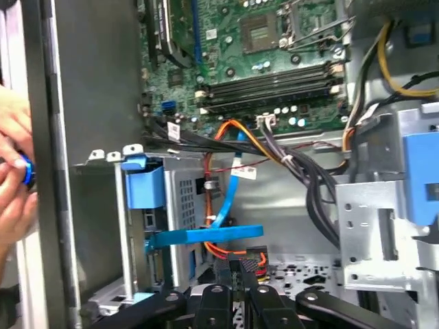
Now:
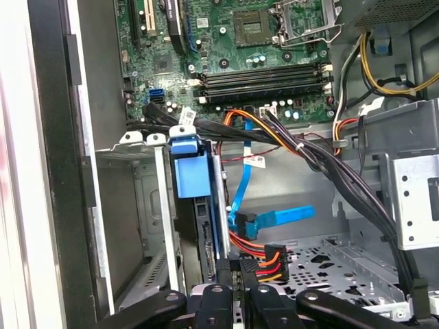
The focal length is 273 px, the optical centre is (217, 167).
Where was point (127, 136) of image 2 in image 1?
[94, 153]
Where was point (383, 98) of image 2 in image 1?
[377, 105]
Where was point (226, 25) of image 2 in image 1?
[233, 34]
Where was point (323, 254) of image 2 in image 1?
[323, 275]
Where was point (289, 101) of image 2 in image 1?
[293, 108]
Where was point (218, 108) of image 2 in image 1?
[220, 118]
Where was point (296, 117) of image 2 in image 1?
[302, 124]
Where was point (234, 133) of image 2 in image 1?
[217, 145]
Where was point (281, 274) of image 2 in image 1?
hidden
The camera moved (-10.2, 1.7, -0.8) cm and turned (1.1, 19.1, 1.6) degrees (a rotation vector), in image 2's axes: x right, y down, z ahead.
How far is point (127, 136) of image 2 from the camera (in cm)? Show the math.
Match in image 1: (94, 153)
Lens distortion: small
Without the rotation = (94, 153) rotated by (-1.1, -19.1, -1.6) degrees = (-41, 161)
Parallax in x = -41 − 127 = -168 px
Pixels from centre = -41 − 217 = -258 px
Depth = (focal length × move right − pixels from centre × move ahead) ÷ parallax = (273 × (-10.2) − (-258) × (-0.8)) ÷ (-168) = (-2784.6 − 206.4) ÷ (-168) = -2991 ÷ (-168) = 17.8 cm
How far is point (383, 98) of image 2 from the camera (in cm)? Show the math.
Match in image 1: (377, 105)
Lens distortion: small
Without the rotation = (377, 105) rotated by (-1.1, -19.1, -1.6) degrees = (270, 115)
Parallax in x = 270 − 383 = -113 px
Pixels from centre = 270 − 217 = 53 px
Depth = (focal length × move right − pixels from centre × move ahead) ÷ parallax = (273 × (-10.2) − 53 × (-0.8)) ÷ (-113) = (-2784.6 − (-42.4)) ÷ (-113) = -2742.2 ÷ (-113) = 24.3 cm
